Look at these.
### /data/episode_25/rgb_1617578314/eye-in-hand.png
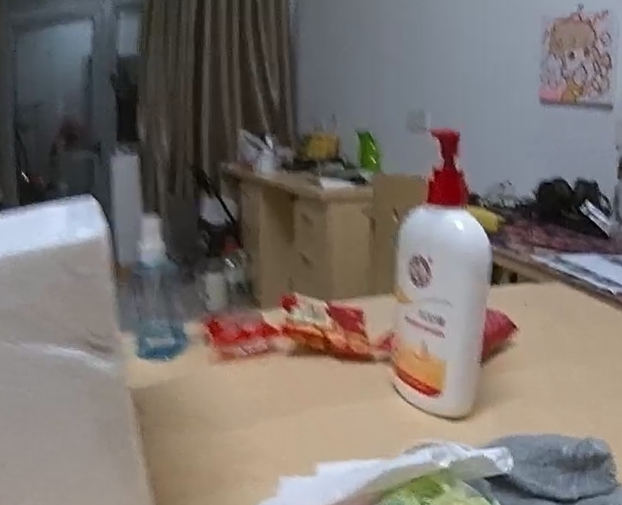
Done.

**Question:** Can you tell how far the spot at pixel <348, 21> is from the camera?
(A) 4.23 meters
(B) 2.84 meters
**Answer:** (B)

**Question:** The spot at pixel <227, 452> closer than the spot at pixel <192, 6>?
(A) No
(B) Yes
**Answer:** (B)

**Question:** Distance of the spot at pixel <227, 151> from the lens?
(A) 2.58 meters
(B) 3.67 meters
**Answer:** (B)

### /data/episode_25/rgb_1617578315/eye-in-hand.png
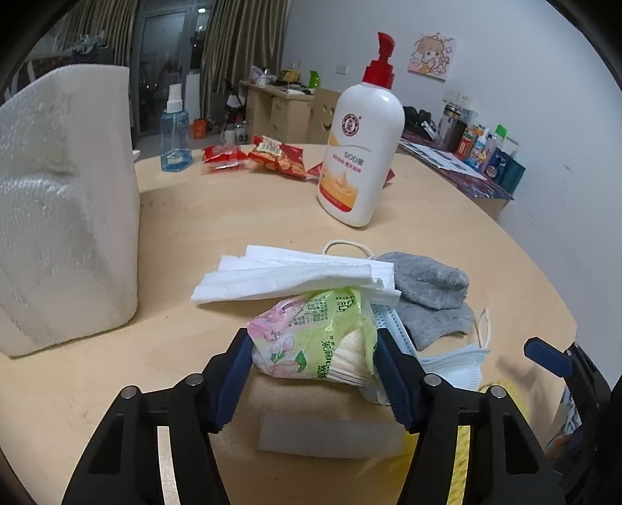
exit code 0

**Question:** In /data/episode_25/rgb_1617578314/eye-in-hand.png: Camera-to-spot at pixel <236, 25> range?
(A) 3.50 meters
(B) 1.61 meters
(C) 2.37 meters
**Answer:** (A)

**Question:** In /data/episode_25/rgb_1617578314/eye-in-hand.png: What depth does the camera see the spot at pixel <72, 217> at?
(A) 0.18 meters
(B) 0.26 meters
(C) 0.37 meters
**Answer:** (B)

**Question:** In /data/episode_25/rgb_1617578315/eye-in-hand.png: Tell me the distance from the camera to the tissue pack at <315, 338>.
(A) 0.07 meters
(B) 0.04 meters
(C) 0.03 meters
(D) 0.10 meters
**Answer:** (D)

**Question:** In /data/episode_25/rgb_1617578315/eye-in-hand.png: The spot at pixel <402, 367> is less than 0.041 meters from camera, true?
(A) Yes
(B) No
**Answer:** (B)

